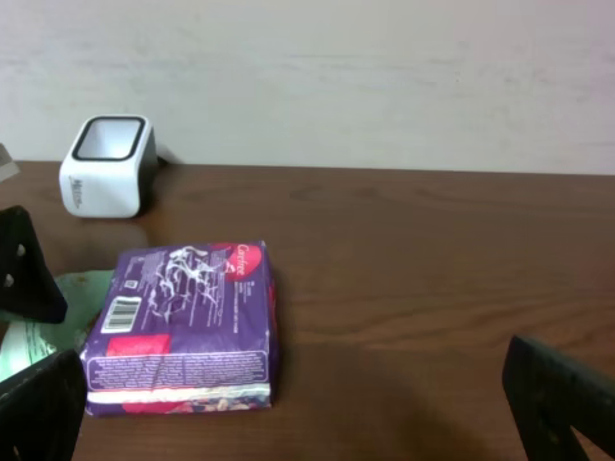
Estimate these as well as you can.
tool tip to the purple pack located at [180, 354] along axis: 11.8 centimetres
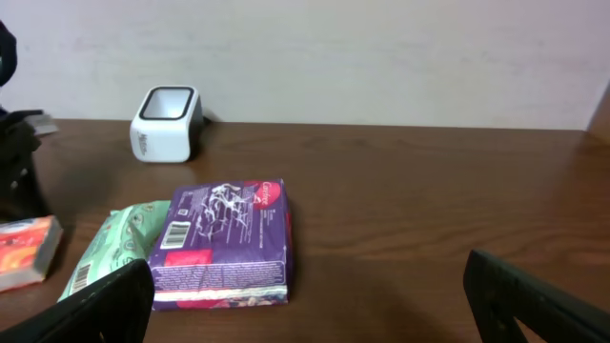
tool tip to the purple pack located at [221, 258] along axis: 12.1 centimetres
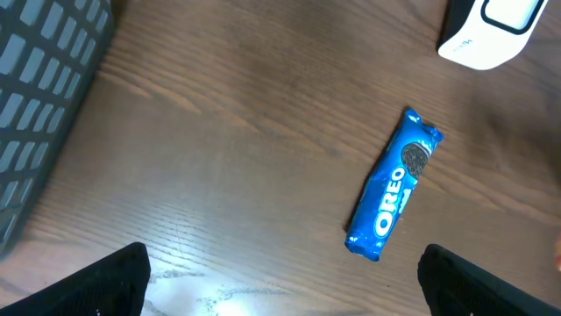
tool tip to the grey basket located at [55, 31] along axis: 16.6 centimetres
